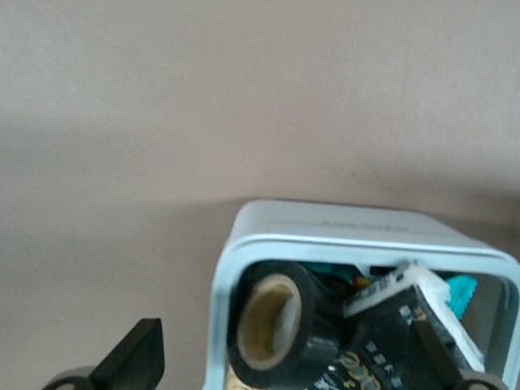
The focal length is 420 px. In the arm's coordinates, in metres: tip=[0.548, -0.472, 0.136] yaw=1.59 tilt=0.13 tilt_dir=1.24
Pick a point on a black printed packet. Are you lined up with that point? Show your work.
Black printed packet: pixel (378, 379)
Where the gripper would land: (286, 347)
Gap right in the image ≈ 0.041 m
Gap up in the image ≈ -0.024 m
Image right, in the arm's axes = (cos(yaw), sin(yaw)) = (cos(1.59), sin(1.59)) = (-0.019, 1.000)
Image up, in the arm's axes = (-sin(yaw), cos(yaw)) = (-1.000, -0.019)
Move = gap right · image right + gap up · image up = 0.041 · (-0.019, 1.000) + (-0.024) · (-1.000, -0.019) = (0.023, 0.041) m
Goal = tip + move = (0.548, -0.472) + (0.023, 0.041) = (0.571, -0.431) m
Length of the move = √(0.023² + 0.041²) = 0.047 m
Lined up (within 0.02 m)? 0.047 ≥ 0.02, so no
